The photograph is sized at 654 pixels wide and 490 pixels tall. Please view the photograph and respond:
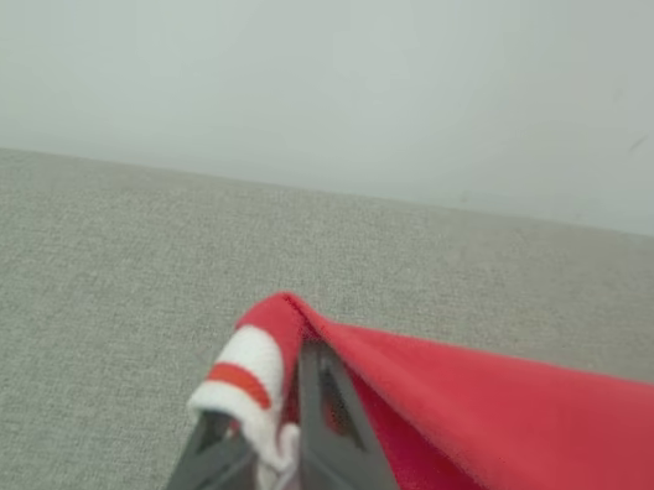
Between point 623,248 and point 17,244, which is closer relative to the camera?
point 17,244

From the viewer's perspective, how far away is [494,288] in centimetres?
30.8

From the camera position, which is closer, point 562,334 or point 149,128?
point 562,334

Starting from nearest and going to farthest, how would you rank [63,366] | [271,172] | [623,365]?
[63,366]
[623,365]
[271,172]

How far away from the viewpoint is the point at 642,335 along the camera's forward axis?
29.4cm

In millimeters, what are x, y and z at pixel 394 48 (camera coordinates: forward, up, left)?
(485, 145, -49)

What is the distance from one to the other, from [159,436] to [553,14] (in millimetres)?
416

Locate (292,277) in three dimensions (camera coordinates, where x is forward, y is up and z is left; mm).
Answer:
(287, -16, 17)

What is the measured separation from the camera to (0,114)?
513 millimetres

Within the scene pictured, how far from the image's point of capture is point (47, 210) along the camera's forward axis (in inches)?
12.49

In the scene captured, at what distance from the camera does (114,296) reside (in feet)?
0.848

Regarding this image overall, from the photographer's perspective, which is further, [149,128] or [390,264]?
[149,128]

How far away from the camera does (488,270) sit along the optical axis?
32.4 centimetres

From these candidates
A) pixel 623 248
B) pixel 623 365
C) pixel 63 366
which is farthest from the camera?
pixel 623 248

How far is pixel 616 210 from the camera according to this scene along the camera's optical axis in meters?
0.552

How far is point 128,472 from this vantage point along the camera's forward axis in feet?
0.616

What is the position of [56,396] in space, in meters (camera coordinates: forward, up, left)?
(0.209, -0.055, 0.100)

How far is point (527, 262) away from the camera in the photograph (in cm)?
33.9

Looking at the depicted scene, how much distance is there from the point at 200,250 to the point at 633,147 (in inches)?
15.31

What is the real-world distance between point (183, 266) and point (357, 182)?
281 millimetres

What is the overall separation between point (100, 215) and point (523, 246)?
237 millimetres

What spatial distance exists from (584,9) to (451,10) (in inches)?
3.63

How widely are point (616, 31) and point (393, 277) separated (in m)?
0.298
